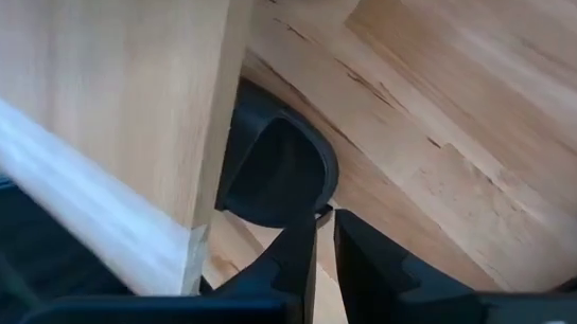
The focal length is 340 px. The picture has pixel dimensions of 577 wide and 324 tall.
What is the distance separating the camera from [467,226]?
0.699ft

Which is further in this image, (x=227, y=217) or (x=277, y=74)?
(x=227, y=217)

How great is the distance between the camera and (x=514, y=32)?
0.180 meters

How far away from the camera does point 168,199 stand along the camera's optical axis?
0.131m

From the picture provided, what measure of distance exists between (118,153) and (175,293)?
63 mm

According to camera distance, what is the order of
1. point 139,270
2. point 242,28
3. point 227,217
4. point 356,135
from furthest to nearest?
point 227,217
point 356,135
point 139,270
point 242,28

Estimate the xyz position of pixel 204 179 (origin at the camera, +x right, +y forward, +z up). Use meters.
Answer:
(-0.030, 0.122, -0.006)

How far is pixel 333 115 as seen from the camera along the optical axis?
0.249m

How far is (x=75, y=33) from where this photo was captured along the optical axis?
0.139m

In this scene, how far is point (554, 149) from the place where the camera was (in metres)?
0.181

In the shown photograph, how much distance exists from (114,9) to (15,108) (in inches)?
3.83

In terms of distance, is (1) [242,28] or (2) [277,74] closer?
(1) [242,28]

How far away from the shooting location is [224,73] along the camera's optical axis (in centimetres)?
10.7

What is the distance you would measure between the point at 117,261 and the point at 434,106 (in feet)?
0.637

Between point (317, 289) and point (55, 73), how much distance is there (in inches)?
9.36

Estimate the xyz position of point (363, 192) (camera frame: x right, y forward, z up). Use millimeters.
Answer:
(54, 248, -22)

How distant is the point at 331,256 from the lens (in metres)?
0.276

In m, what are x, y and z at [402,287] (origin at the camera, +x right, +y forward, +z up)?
(0.020, 0.060, -0.022)

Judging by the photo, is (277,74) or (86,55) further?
(277,74)

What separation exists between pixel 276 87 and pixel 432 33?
0.387 feet

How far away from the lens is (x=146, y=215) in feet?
0.460

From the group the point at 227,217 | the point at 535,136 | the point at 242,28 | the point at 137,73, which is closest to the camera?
the point at 242,28

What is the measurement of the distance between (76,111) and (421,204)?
7.96 inches
